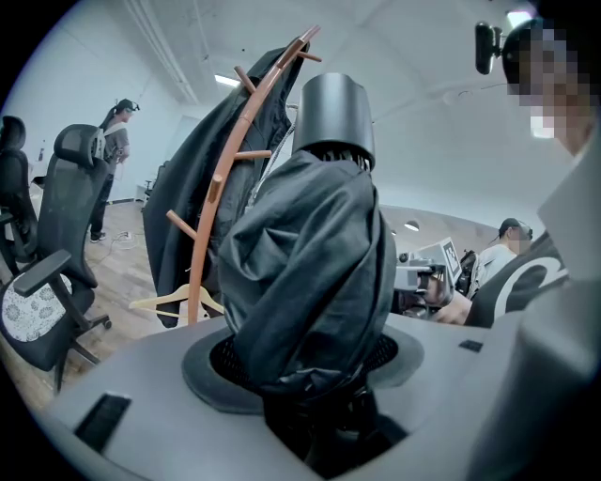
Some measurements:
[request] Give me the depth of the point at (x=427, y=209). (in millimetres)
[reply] 2479
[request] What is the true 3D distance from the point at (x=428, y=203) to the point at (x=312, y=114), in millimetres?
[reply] 3766
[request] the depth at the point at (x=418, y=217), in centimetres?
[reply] 335.4
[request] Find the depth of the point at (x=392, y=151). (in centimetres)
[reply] 301.3
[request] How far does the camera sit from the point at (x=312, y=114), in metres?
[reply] 0.078
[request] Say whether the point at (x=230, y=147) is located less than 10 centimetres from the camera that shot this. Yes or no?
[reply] No
